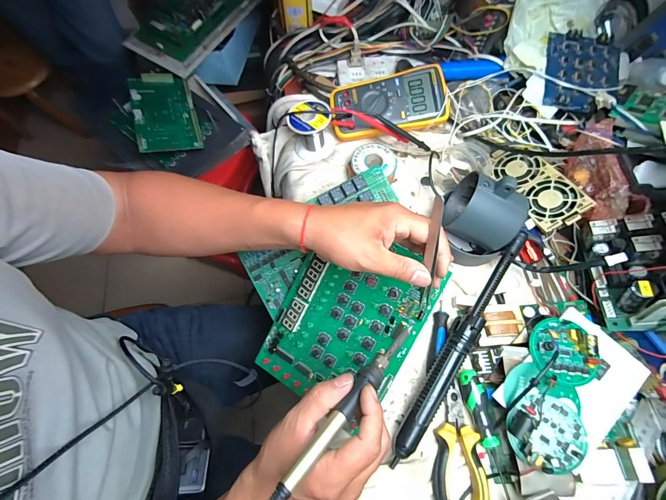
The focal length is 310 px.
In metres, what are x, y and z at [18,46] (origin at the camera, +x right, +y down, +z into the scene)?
(-1.061, -0.685, 1.057)

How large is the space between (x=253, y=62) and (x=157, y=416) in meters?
0.852

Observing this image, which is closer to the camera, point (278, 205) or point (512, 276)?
point (278, 205)

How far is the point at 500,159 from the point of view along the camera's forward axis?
466mm

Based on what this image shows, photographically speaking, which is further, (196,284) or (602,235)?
(196,284)

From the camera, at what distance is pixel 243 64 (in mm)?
777

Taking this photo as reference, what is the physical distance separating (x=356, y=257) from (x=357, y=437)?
0.143 m

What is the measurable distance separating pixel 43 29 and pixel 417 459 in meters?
1.362

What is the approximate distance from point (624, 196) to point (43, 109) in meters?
1.627

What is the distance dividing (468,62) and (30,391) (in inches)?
26.89

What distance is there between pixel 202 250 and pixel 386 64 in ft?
1.556

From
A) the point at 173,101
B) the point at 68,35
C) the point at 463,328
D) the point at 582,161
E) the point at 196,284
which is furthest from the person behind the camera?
the point at 196,284

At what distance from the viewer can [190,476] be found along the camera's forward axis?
0.367 meters

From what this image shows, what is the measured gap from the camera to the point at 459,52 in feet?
1.762

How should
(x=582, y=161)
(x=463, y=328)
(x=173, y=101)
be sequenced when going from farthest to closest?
1. (x=173, y=101)
2. (x=582, y=161)
3. (x=463, y=328)

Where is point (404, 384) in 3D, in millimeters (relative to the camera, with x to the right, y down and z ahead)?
(87, 164, 383)

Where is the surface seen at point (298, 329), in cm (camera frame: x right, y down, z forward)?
(-4.3, 9.9, 39.2)

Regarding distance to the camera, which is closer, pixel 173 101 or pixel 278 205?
pixel 278 205

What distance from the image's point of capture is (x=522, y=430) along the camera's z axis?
0.315 meters

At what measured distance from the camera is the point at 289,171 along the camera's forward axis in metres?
0.503

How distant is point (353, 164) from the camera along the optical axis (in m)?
0.466

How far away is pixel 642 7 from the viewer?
1.798 feet

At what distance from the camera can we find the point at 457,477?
34.3 centimetres
